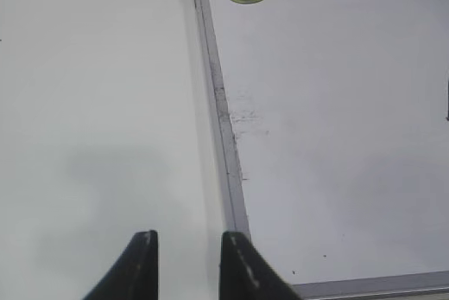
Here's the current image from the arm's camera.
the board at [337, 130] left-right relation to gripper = Right
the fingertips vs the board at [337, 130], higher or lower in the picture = Lower
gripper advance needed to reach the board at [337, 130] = 27 centimeters
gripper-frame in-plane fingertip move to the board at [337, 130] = Right 14 centimeters and down 5 centimeters
